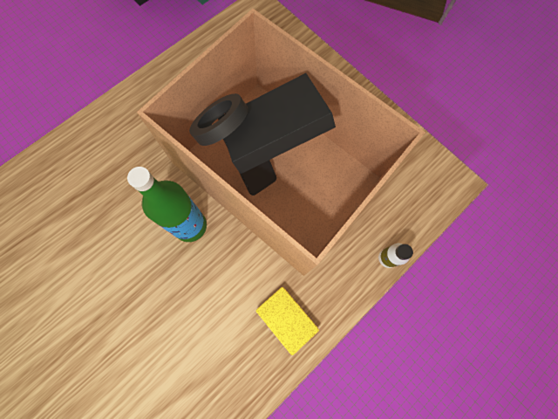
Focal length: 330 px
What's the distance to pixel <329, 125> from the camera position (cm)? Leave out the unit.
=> 58.2
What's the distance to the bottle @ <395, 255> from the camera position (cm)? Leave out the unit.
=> 65.8
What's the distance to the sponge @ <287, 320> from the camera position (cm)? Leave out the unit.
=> 66.5
